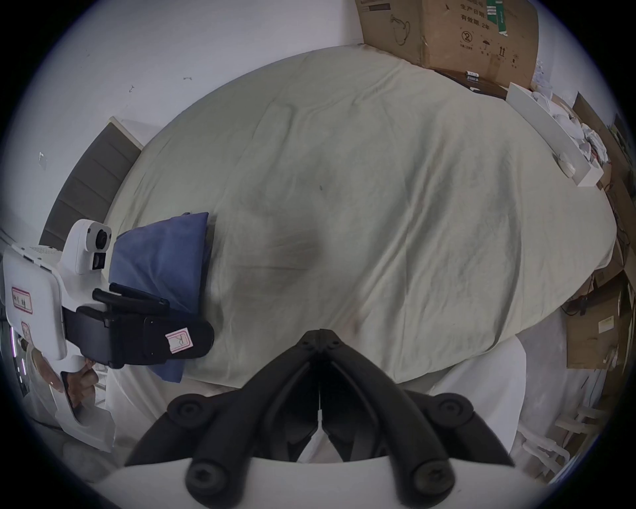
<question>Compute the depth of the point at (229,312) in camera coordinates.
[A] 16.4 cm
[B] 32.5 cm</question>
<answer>A</answer>
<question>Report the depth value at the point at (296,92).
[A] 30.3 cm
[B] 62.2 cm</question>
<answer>A</answer>
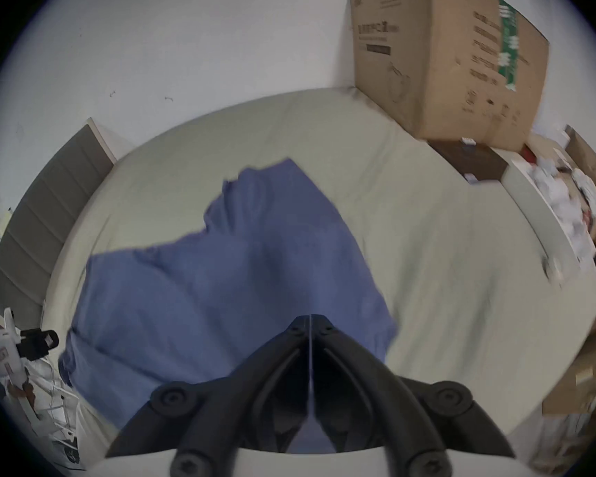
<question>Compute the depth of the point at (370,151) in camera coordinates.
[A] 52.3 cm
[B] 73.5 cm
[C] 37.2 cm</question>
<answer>C</answer>
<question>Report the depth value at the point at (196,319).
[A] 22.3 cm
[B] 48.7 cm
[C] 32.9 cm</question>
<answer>A</answer>
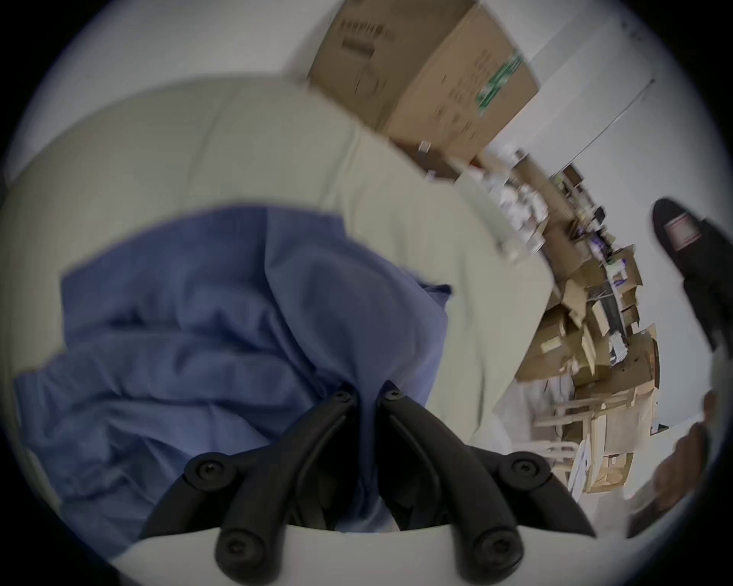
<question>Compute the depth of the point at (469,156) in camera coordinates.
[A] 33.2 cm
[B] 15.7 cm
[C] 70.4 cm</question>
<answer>C</answer>
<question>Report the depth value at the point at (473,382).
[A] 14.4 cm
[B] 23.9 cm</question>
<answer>B</answer>
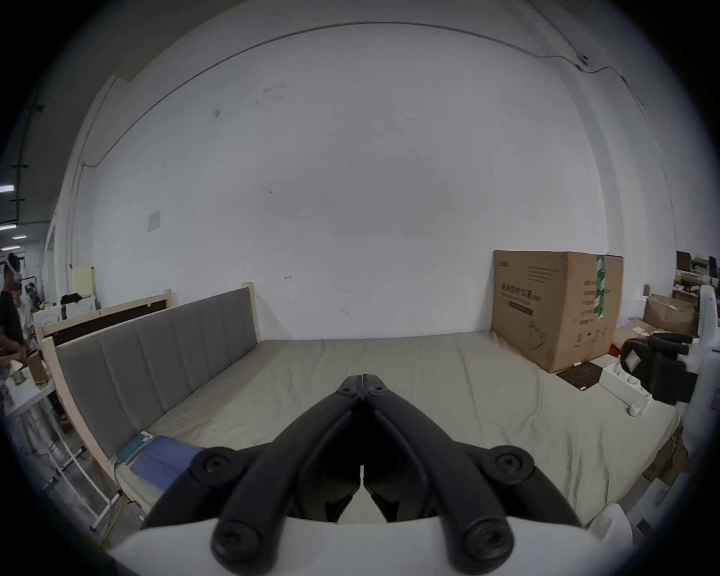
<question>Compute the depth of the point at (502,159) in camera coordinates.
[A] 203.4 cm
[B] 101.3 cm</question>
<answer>B</answer>
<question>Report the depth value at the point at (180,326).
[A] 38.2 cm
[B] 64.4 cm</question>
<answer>B</answer>
